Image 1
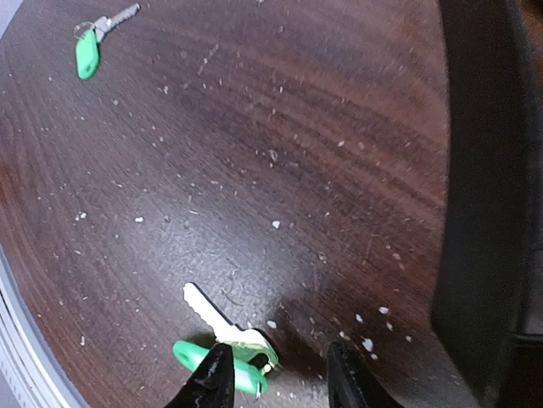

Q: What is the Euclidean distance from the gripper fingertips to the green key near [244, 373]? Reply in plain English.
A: The distance from the fingertips to the green key near [244, 373] is 2.0 cm.
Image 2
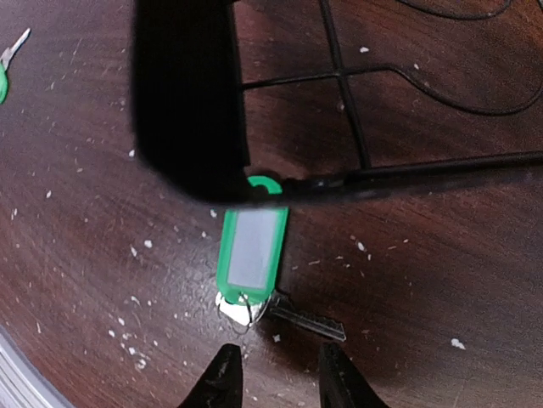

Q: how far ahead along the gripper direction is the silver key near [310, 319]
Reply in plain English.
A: In the gripper's forward direction, the gap from the tips to the silver key near [310, 319] measures 1.6 cm.
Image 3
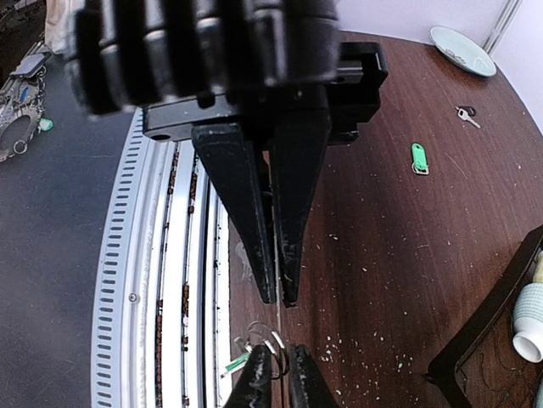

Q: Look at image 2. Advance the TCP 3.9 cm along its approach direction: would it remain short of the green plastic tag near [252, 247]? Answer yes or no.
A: no
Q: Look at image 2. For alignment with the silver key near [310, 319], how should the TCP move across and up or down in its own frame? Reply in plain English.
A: You point straight at the silver key near [310, 319] after moving 1.2 cm to the right and 0.3 cm up.
